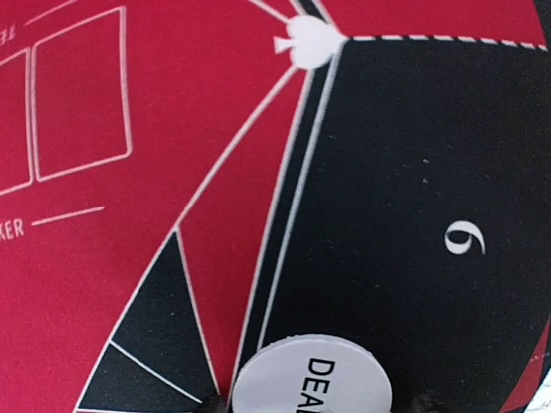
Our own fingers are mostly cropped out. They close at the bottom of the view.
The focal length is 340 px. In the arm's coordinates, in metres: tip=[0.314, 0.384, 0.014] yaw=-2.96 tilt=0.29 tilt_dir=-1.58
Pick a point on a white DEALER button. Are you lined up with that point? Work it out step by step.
White DEALER button: pixel (312, 398)
Spot straight below the gripper: (318, 411)
Offset right in the picture ≈ -0.002 m
Offset up in the picture ≈ 0.007 m
Picture right, in the arm's axes = (cos(yaw), sin(yaw)) = (cos(-2.96), sin(-2.96)) = (-0.984, -0.181)
Picture up, in the arm's axes = (-sin(yaw), cos(yaw)) = (0.181, -0.984)
Move = offset right · picture right + offset up · picture up = -0.002 · (-0.984, -0.181) + 0.007 · (0.181, -0.984) = (0.003, -0.007) m
Goal = tip + move = (0.314, 0.384) + (0.003, -0.007) = (0.317, 0.377) m
Distance to move = √(0.003² + (-0.007)²) = 0.008 m
Lined up (within 0.02 m)? 0.008 < 0.02, so yes
